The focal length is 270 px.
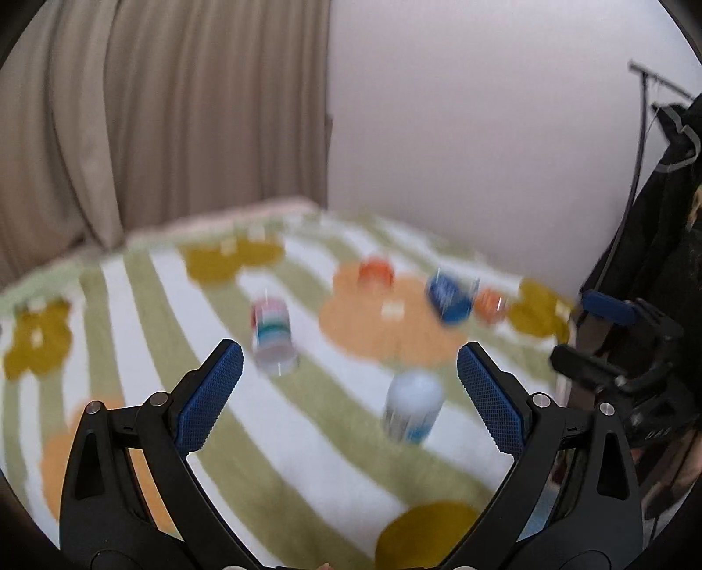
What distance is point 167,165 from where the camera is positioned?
30.76 inches

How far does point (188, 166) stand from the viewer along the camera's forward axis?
84.1 cm

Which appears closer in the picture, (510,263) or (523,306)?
(523,306)

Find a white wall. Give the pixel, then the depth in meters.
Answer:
[483,110], 0.674 meters

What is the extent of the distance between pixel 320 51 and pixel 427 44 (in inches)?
20.72

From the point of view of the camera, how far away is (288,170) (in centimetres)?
116.1

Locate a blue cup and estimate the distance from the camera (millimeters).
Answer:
[450, 298], 442 millimeters

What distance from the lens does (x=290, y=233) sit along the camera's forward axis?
747 millimetres

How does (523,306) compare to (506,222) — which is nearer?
(523,306)

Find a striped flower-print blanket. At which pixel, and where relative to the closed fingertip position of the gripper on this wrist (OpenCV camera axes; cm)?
(307, 439), offset (-5.0, 15.6, 13.5)

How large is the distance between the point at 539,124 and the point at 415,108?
0.44m

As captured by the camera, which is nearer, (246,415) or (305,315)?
(246,415)

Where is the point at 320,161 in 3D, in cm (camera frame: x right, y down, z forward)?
(-14.4, -51.3, 118.6)

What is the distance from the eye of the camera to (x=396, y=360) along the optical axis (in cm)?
38.8

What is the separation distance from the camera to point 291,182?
1.20 metres

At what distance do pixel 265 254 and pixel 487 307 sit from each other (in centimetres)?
48.4

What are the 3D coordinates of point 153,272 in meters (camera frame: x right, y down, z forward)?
(-0.452, 0.002, 0.501)

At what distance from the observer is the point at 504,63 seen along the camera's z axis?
1.820 feet

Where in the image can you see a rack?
(642,117)

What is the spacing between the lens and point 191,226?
853 millimetres

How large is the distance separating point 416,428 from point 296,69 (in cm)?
131.1
